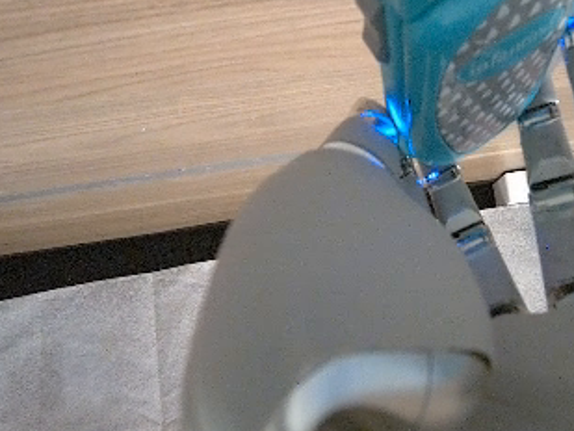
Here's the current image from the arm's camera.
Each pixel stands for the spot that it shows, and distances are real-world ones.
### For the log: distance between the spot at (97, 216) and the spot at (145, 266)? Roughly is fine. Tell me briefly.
Just about 13 centimeters.

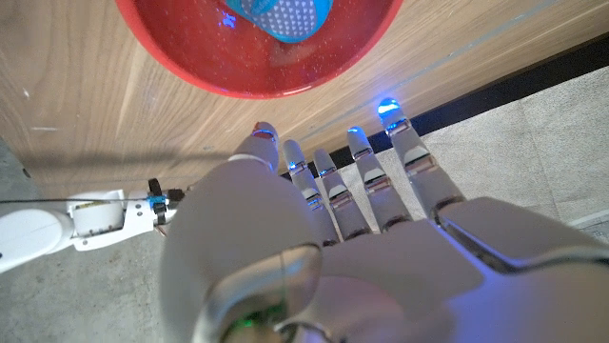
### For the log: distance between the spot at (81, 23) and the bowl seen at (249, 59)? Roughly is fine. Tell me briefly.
Just about 12 centimeters.

